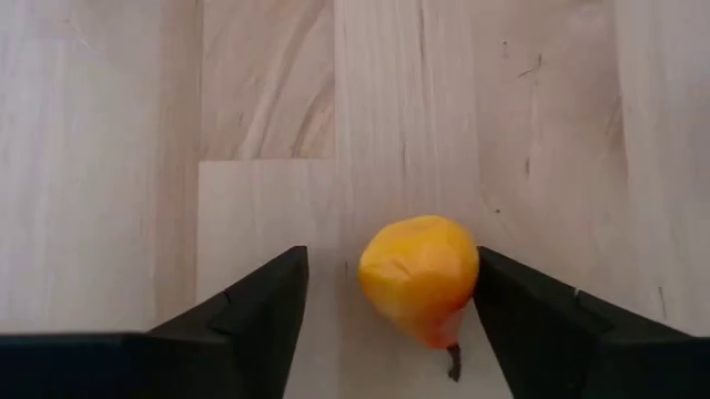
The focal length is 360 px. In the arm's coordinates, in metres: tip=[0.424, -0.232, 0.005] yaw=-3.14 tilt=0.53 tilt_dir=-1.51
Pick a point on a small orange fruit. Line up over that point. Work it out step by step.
Small orange fruit: pixel (421, 278)
Where the gripper would land: (391, 265)
Error right in the picture ≈ 0.006 m
Error up in the picture ≈ -0.003 m
Picture right, in the arm's axes = (cos(yaw), sin(yaw)) = (cos(-3.14), sin(-3.14)) = (-1.000, -0.002)
Picture up, in the arm's axes = (-sin(yaw), cos(yaw)) = (0.002, -1.000)
Move = error right × picture right + error up × picture up = 0.006 × (-1.000, -0.002) + (-0.003) × (0.002, -1.000) = (-0.006, 0.003) m
Goal = tip + move = (0.424, -0.232) + (-0.006, 0.003) = (0.418, -0.229) m
Distance to move = √((-0.006)² + 0.003²) = 0.007 m
Already lined up (within 0.02 m)? 0.007 < 0.02, so yes
